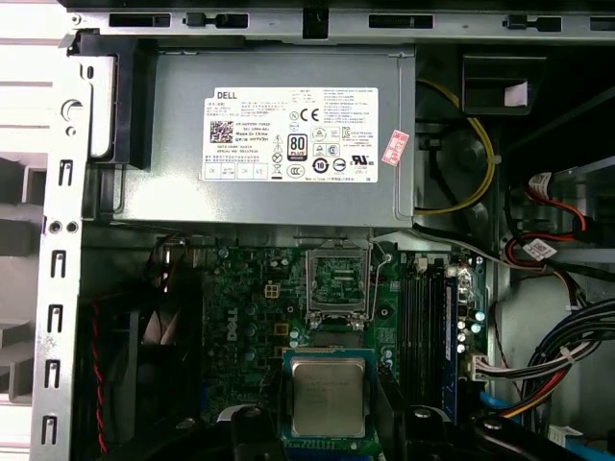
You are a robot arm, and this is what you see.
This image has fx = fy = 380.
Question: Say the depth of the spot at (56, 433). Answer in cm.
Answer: Depth: 15.0 cm.

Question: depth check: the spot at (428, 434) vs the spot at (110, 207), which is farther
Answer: The spot at (110, 207), by depth.

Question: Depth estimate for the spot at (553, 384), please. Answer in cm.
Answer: Maybe 24.1 cm.

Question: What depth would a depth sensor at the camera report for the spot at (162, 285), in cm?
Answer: That's 25.9 cm.

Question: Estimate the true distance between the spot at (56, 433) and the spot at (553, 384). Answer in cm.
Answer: Around 27.4 cm, point to point.

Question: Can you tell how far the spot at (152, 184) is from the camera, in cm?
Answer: Somewhere near 16.9 cm.

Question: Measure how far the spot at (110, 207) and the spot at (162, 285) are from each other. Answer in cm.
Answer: Looks like 10.2 cm.

